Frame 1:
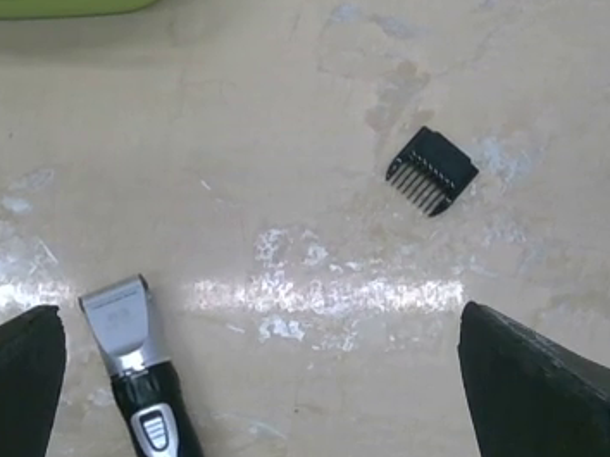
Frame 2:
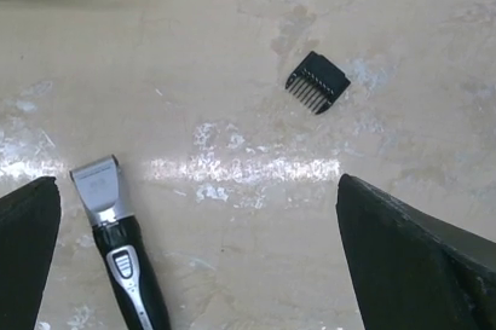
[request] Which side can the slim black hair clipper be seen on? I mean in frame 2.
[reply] left
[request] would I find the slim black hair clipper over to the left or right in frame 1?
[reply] left
